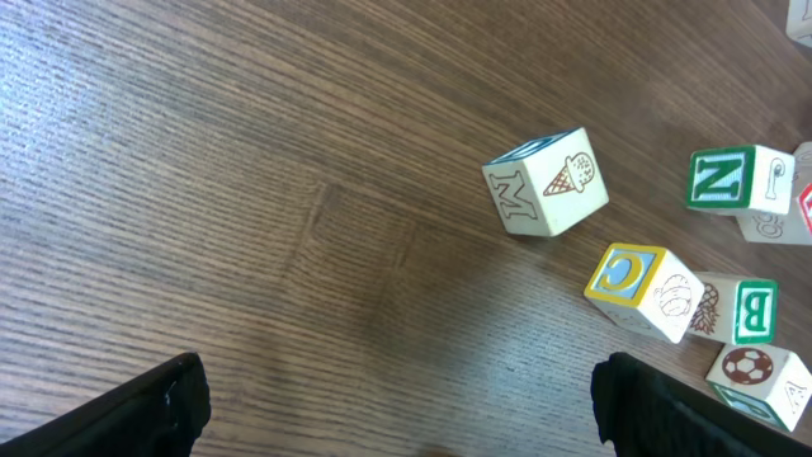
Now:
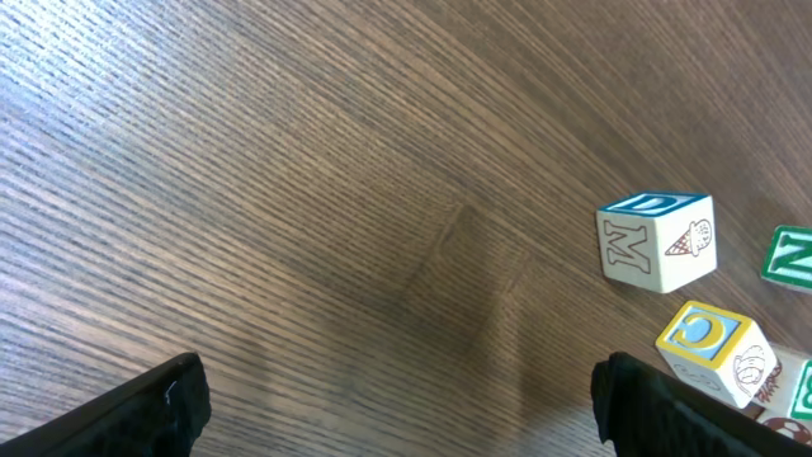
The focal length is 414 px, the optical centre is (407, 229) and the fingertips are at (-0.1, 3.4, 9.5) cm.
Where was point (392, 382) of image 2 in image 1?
[288, 378]
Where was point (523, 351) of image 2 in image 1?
[432, 324]
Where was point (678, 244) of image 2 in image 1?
[556, 182]
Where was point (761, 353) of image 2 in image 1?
[684, 282]
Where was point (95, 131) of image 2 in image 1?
out of view
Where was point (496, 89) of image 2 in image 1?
[338, 61]
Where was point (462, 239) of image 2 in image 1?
[334, 219]
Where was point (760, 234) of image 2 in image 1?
[675, 163]
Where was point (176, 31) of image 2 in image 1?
out of view
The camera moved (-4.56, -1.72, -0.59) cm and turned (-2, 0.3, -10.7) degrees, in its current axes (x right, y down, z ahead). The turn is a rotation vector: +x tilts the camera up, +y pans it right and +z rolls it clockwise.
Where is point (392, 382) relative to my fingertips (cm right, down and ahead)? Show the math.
Same point in image 1: (288, 378)
Lens distortion: small
Corrected for the turn = (288, 378) rotated by (2, -0.3, 10.7) degrees = (263, 338)
Disparity in x = 263 - 392 = -129 px
Pixels from centre = 263 - 407 = -144 px
Depth = (focal length * move right - pixels from centre * move ahead) / disparity = (414 * (-4.56) - (-144) * (-0.59)) / (-129) = (-1887.84 - 84.96) / (-129) = -1972.8 / (-129) = 15.3 cm
Right of the camera = (x - centre x) * depth / focal length = (392 - 407) * 15.3 / 414 = -0.6 cm
Down from the camera = (y - centre y) * depth / focal length = (382 - 229) * 15.3 / 414 = 5.7 cm
Offset = (right, down, depth) - fingertips = (-0.6, 5.7, 15.3) - (-0.1, 3.4, 9.5) = (-0.5, 2.3, 5.8) cm
Would closing now pinch that exact spot? no
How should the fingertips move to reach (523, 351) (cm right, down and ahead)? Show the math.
Same point in image 1: (432, 324)
Lens distortion: small
Corrected for the turn = (432, 324) rotated by (2, -0.3, 10.7) degrees = (413, 312)
Disparity in x = 413 - 523 = -110 px
Pixels from centre = 413 - 407 = 6 px
Depth = (focal length * move right - pixels from centre * move ahead) / disparity = (414 * (-4.56) - 6 * (-0.59)) / (-110) = (-1887.84 - (-3.54)) / (-110) = -1884.3 / (-110) = 17.1 cm
Right of the camera = (x - centre x) * depth / focal length = (523 - 407) * 17.1 / 414 = 4.8 cm
Down from the camera = (y - centre y) * depth / focal length = (351 - 229) * 17.1 / 414 = 5.0 cm
Offset = (right, down, depth) - fingertips = (4.8, 5.0, 17.1) - (-0.1, 3.4, 9.5) = (4.9, 1.6, 7.6) cm
Would closing now pinch that exact spot? no
